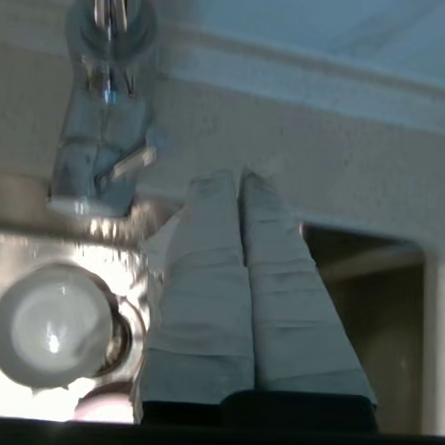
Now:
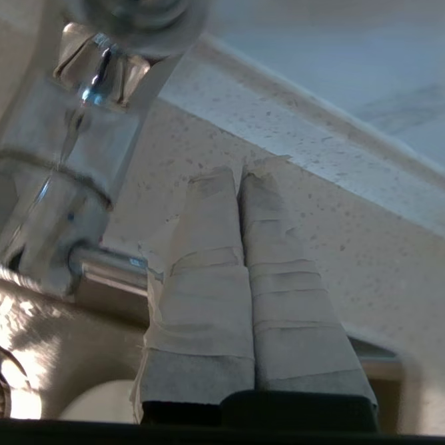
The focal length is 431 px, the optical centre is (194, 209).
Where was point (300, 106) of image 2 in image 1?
[277, 58]
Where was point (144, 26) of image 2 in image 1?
[124, 49]
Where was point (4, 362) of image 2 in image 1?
[122, 304]
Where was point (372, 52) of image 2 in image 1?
[312, 6]
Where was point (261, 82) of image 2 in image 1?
[241, 48]
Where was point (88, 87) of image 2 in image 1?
[107, 91]
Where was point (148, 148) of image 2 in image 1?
[173, 117]
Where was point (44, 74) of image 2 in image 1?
[80, 90]
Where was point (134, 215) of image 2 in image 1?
[171, 167]
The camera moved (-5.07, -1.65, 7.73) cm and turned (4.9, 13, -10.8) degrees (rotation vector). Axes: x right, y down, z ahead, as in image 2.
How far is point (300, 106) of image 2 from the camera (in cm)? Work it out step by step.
In image 1: (277, 58)
Lens distortion: small
With the camera's turn undone = (277, 58) rotated by (-4.9, -13, 10.8) degrees = (200, 109)
Shift in x = 200 − 300 = -100 px
Pixels from centre = 200 − 194 = 6 px
Depth = (focal length × move right − pixels from centre × move ahead) ÷ shift = (431 × (-5.07) − 6 × 7.73) ÷ (-100) = (-2185.17 − 46.38) ÷ (-100) = -2231.55 ÷ (-100) = 22.3 cm
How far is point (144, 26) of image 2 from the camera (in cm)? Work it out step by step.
In image 1: (124, 49)
Lens distortion: small
With the camera's turn undone = (124, 49) rotated by (-4.9, -13, 10.8) degrees = (52, 62)
Shift in x = 52 − 144 = -92 px
Pixels from centre = 52 − 194 = -142 px
Depth = (focal length × move right − pixels from centre × move ahead) ÷ shift = (431 × (-5.07) − (-142) × 7.73) ÷ (-92) = (-2185.17 − (-1097.66)) ÷ (-92) = -1087.51 ÷ (-92) = 11.8 cm
